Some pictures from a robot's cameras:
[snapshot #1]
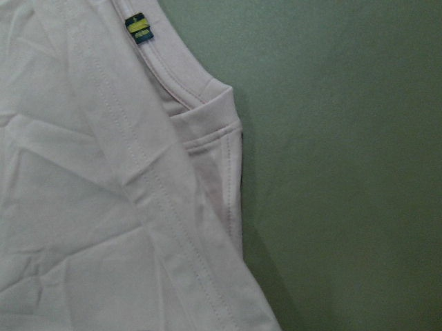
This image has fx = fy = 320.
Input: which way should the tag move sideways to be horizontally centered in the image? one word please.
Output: right
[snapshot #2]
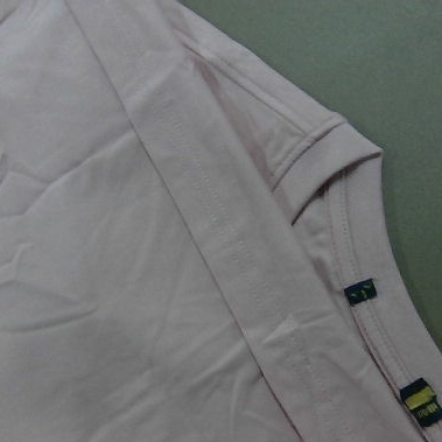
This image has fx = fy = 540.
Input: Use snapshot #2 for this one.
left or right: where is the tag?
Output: right
